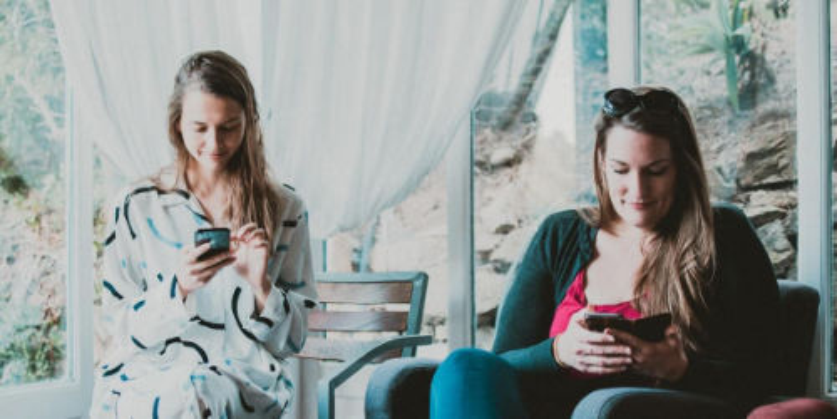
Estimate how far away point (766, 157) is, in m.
2.31
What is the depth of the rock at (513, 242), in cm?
266.3
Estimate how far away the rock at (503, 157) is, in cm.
266.8
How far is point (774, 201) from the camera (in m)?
2.31
